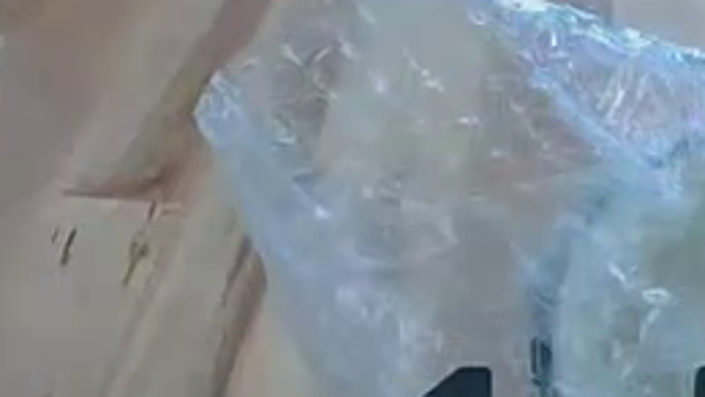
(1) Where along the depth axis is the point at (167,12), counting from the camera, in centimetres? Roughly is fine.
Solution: About 35 centimetres
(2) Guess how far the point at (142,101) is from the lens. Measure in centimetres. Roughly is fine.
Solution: About 31 centimetres
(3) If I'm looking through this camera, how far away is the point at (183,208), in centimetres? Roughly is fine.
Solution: About 28 centimetres
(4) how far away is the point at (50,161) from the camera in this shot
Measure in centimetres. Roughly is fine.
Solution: About 30 centimetres
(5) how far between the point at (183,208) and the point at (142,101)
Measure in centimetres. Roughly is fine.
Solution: About 5 centimetres
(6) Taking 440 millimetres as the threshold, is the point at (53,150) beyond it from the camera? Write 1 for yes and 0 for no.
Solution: 0
